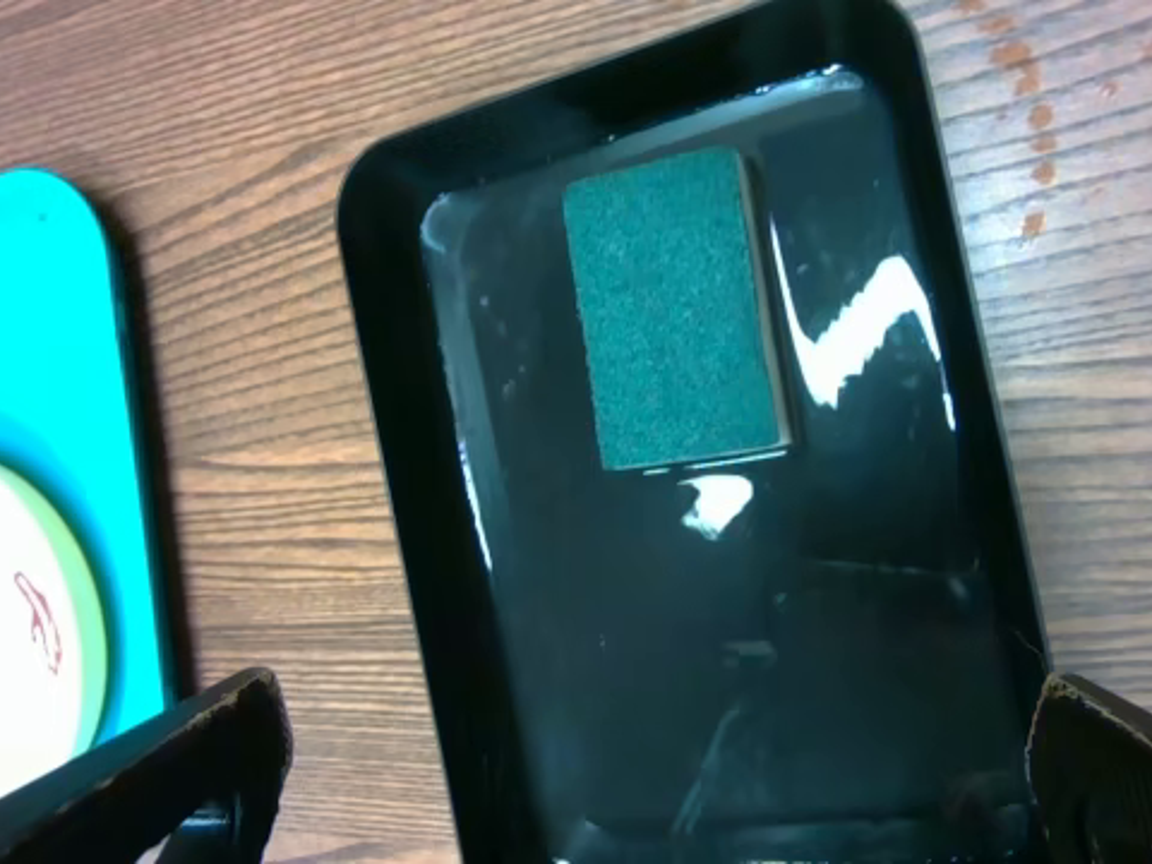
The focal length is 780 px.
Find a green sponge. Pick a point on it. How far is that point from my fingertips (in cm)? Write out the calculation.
Where the fingertips would meet: at (653, 714), depth ≈ 9.5 cm
Green sponge: at (658, 241), depth ≈ 23.4 cm
Ahead = object depth - fingertip depth = 23.4 - 9.5 = 13.9 cm
Right of the fingertips ≈ 0.1 cm
Down from the fingertips ≈ -9.1 cm
Total distance = √(ahead² + right² + down²) = √(13.9² + 0.1² + (-9.1)²) = 16.6 cm
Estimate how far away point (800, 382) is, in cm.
25.4
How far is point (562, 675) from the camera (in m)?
0.284
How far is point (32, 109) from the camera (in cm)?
34.9
